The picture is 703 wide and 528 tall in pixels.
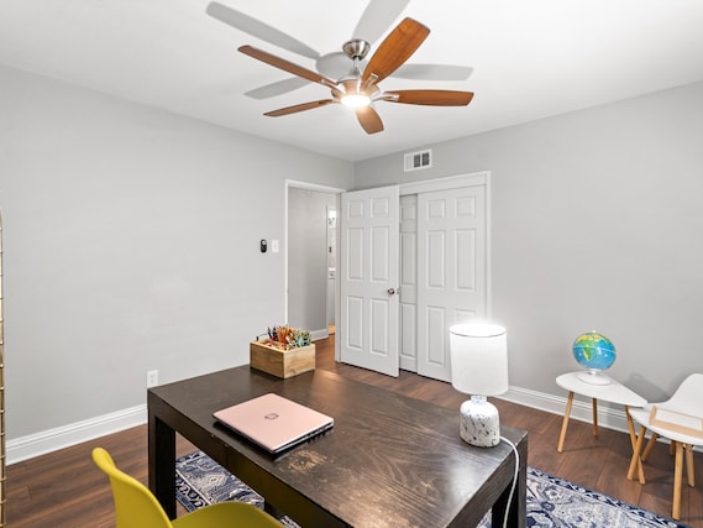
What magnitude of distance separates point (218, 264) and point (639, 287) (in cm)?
330

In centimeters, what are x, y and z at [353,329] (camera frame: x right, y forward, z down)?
(3, 425, 76)

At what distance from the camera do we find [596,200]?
276 cm

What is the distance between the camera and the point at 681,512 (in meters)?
1.82

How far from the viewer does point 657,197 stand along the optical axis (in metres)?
2.51

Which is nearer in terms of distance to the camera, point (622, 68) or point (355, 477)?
point (355, 477)

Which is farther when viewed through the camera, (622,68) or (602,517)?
(622,68)

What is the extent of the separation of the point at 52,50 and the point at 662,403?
4.19m

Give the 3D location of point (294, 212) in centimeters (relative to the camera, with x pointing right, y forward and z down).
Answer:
(-82, 527, -75)

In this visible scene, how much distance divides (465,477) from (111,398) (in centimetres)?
271

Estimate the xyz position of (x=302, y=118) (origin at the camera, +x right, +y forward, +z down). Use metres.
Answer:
(-0.41, 3.06, -1.21)

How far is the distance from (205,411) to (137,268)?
6.18 ft

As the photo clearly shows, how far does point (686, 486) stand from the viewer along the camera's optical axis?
6.65ft

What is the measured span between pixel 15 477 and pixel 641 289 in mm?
4158

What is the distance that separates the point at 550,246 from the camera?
2995 mm

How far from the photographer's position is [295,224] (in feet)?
17.4

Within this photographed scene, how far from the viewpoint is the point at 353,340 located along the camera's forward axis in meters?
4.25

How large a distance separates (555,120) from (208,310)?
3.29 m

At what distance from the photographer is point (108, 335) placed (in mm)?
2642

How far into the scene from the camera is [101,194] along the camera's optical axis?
2604 millimetres

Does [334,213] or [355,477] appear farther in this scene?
[334,213]

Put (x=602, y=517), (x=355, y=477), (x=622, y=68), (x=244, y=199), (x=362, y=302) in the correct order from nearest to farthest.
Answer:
(x=355, y=477) → (x=602, y=517) → (x=622, y=68) → (x=244, y=199) → (x=362, y=302)

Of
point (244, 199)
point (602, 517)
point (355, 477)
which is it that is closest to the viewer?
point (355, 477)
